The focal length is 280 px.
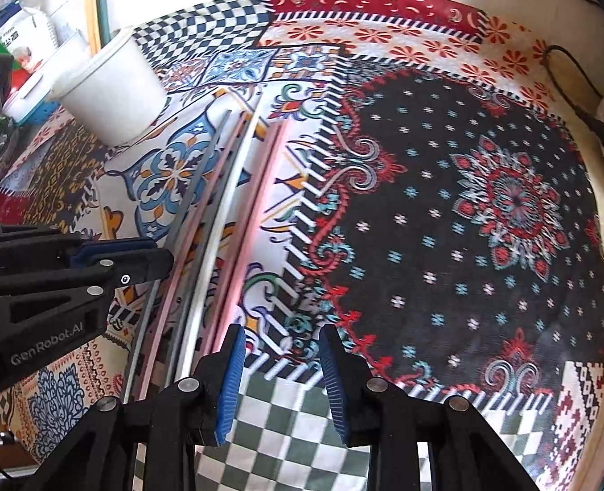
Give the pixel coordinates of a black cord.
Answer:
(589,121)

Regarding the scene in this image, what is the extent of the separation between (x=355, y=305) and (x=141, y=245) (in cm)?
12.5

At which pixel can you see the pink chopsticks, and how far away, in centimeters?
(260, 203), 16.0 centimeters

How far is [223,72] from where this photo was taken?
22.5 cm

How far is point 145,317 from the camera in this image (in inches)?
5.70

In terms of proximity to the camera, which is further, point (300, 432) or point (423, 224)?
point (423, 224)

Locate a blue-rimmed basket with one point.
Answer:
(29, 105)

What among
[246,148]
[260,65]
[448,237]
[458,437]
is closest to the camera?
[458,437]

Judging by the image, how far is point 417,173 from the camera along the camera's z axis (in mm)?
158

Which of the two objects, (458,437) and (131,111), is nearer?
(458,437)

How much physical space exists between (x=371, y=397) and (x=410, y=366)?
0.063m

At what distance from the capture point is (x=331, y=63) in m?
0.208

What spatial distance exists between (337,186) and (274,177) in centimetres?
3.9

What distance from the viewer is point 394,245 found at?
0.144m

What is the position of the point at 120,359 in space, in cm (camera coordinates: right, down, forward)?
(-11.6, 7.2, 13.7)

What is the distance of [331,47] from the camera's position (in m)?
0.218

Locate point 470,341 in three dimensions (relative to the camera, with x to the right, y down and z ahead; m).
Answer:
(0.091, 0.048, 0.120)

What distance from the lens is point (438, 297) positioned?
5.16 inches

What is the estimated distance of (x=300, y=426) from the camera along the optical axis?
116mm

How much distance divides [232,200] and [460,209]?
0.141 meters
